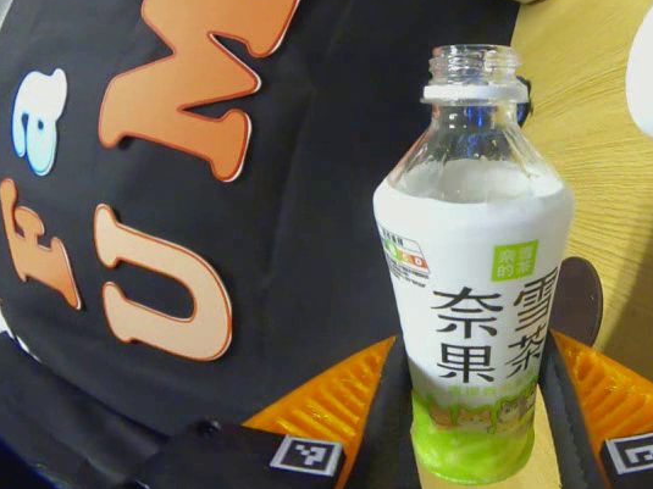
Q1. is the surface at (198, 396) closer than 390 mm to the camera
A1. no

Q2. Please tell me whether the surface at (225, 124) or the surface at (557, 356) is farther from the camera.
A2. surface at (225, 124)

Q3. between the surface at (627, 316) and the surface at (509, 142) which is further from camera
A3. surface at (627, 316)

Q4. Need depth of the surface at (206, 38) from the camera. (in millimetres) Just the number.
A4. 566

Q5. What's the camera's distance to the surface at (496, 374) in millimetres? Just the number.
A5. 103

